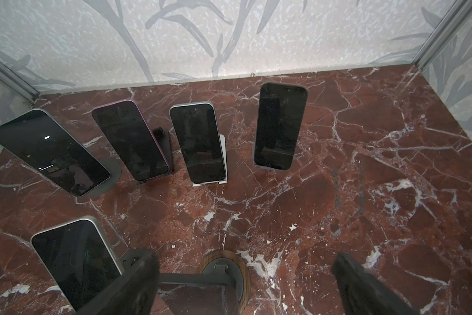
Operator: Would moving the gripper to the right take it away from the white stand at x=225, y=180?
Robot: Yes.
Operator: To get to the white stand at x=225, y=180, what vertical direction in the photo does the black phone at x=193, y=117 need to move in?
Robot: Down.
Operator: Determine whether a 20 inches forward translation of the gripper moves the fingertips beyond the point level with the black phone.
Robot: Yes.
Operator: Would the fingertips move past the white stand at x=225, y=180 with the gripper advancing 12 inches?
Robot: Yes.
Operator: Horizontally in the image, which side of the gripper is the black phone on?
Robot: Left.
